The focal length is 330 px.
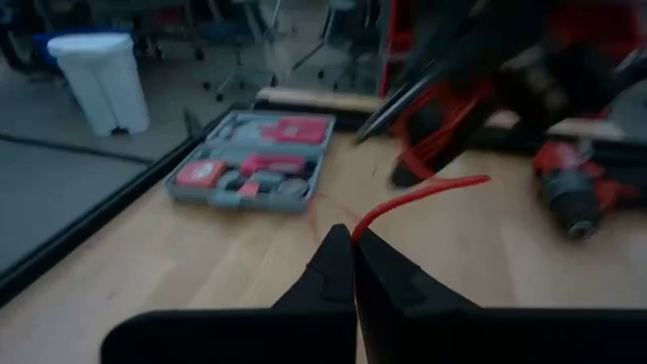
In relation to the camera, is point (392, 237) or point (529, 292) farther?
point (392, 237)

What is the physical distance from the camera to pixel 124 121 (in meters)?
2.396

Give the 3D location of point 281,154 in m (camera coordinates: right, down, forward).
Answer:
(-0.068, -0.047, 0.509)

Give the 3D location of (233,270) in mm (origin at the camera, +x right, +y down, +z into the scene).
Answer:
(-99, 91, 348)

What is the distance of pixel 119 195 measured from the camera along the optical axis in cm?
42.9

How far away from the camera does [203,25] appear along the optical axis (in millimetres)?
2952

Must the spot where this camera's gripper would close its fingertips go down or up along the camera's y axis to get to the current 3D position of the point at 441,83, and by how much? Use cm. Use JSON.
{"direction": "up", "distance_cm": 7.4}

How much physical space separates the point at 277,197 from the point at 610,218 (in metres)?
0.420

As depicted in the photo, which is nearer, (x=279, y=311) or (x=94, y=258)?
(x=279, y=311)

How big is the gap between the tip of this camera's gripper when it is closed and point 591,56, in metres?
0.192

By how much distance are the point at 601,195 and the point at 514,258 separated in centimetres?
14.6

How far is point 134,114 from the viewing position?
2.405 m

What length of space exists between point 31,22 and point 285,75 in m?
2.310

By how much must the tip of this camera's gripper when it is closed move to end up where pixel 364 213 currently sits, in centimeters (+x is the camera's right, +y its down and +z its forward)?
(4.0, 1.8, 31.3)

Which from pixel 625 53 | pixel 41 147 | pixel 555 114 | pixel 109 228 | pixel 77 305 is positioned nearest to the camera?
pixel 555 114

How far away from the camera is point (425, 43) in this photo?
0.179 metres

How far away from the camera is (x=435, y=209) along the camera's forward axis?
1.398 feet

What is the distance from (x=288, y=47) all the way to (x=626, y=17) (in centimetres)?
313.7

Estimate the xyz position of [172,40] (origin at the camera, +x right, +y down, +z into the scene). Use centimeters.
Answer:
(-196.7, -184.7, 416.9)

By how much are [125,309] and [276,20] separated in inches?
184.07

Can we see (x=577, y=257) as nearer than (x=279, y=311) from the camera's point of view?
No

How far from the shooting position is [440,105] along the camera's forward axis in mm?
176

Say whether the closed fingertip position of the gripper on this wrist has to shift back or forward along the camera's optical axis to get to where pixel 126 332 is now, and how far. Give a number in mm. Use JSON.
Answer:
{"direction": "back", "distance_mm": 74}

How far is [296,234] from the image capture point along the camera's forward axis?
39.4 cm

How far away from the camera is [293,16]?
4.382 meters

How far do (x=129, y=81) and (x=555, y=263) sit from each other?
2624 millimetres

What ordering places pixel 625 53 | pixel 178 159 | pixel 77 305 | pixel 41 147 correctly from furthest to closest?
pixel 41 147
pixel 625 53
pixel 178 159
pixel 77 305
